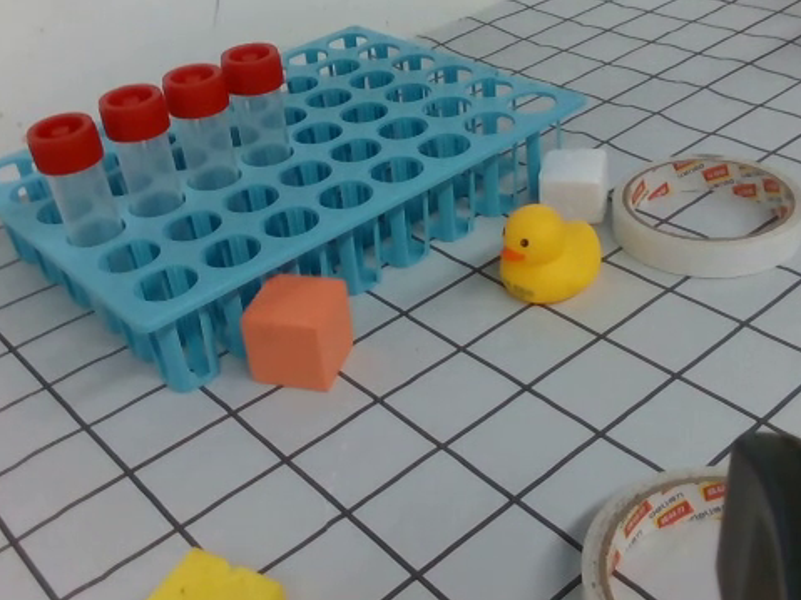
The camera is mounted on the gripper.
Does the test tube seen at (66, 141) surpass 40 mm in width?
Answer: no
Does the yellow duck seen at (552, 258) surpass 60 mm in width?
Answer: no
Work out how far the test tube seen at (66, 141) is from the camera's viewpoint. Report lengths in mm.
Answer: The depth is 445 mm.
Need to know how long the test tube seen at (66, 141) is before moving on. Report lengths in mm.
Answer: 63 mm, roughly.
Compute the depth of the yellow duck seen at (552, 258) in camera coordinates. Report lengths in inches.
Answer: 18.7 in from the camera.
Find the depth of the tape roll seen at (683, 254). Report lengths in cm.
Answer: Its depth is about 48.9 cm.
